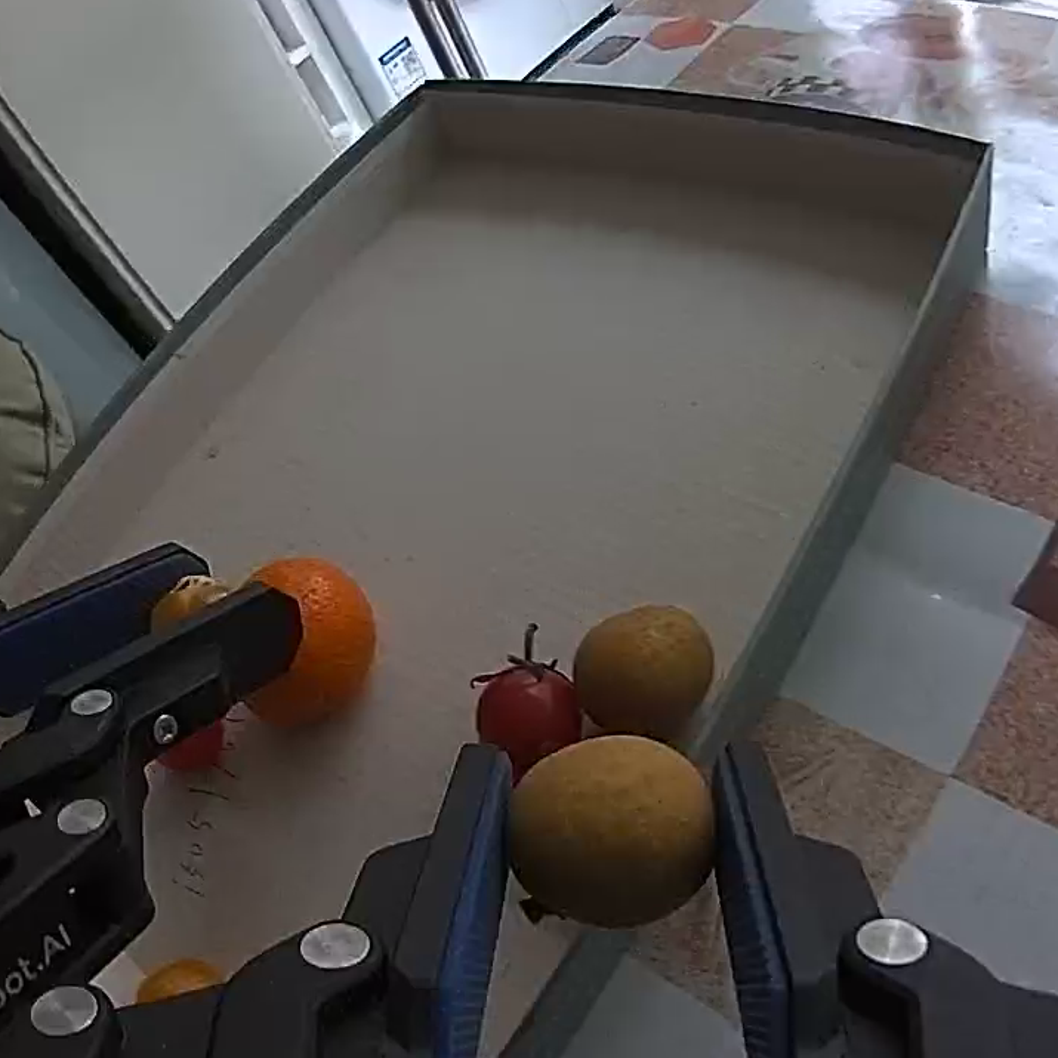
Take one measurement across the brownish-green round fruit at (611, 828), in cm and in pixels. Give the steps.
True size ≈ 2.4 cm
Endpoints: (611, 736), (611, 927)
Apparent size = 927 − 736 = 191 px
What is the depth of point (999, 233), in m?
0.235
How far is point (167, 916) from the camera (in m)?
0.187
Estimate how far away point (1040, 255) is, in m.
0.227
